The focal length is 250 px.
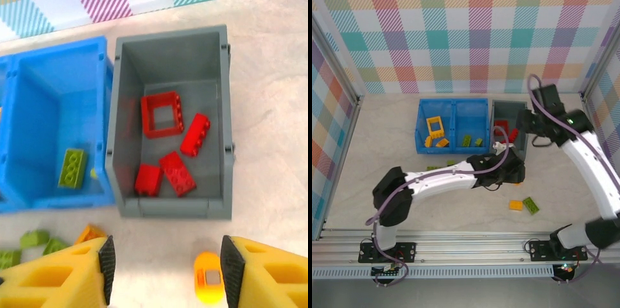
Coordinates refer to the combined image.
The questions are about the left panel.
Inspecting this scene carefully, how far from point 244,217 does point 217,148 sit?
11.2 centimetres

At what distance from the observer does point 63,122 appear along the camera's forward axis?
0.47 meters

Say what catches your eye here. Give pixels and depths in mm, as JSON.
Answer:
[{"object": "table", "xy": [301, 128], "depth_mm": 378}, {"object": "dark grey bin", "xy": [169, 54], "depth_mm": 369}, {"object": "blue bin", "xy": [58, 64], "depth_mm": 408}]

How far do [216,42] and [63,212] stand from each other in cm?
35.9

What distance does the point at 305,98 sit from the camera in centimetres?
38.8

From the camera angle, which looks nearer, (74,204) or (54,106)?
(74,204)

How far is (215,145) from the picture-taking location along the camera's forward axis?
1.306 feet

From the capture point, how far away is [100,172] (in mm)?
314

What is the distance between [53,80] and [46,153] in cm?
12.9

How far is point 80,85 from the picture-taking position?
46.7 centimetres

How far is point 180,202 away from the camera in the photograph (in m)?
0.33

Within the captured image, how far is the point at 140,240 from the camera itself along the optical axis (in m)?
0.39

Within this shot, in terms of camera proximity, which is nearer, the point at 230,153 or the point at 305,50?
the point at 230,153

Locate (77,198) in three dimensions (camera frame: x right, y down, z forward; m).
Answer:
(-0.111, 0.065, 0.369)

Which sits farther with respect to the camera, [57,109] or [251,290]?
[57,109]

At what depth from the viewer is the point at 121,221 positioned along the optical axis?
404 mm

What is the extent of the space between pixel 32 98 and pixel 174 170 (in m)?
0.26

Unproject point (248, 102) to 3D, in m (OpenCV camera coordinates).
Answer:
(0.155, -0.084, 0.408)
